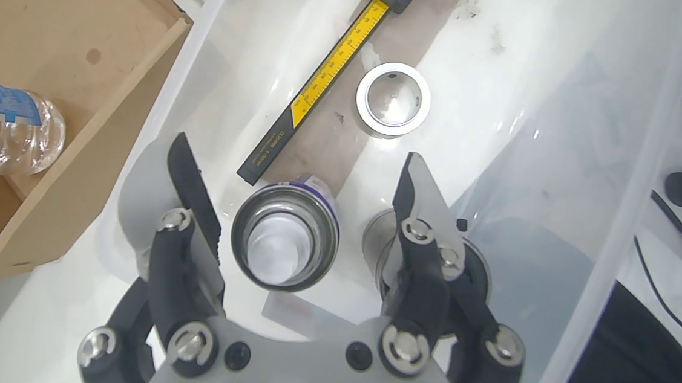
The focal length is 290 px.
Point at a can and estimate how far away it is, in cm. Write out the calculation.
Pixel: (286, 226)
Opposite edges: (273, 183), (298, 290)
Span in the image = sqrt((298 - 273)^2 + (290 - 183)^2) = 110 px
Physical span: about 4.1 cm
Distance from the camera = focal length * physical span / span in the image = 290 * 4.1 / 110 = 10.8 cm
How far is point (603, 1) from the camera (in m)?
0.20
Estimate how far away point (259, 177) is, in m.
0.21
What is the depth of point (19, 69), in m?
0.24
